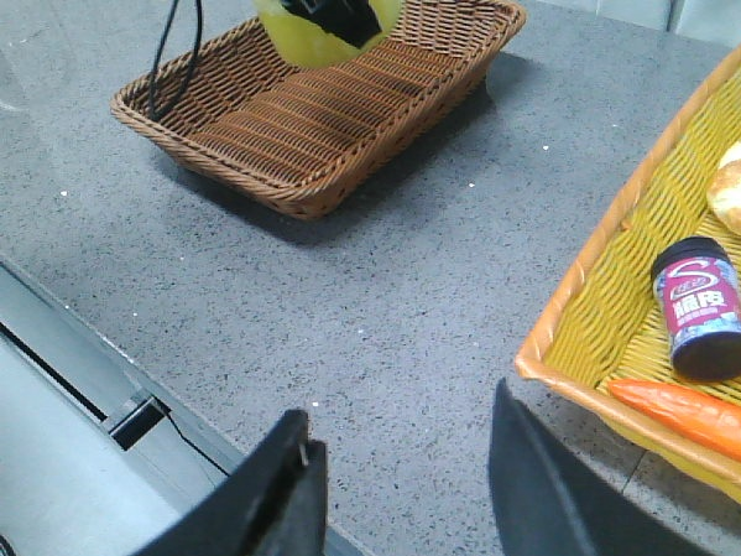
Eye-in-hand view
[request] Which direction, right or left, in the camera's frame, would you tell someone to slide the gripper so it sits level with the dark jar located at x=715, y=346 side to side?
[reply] right
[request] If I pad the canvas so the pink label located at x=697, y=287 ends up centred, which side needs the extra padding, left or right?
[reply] right
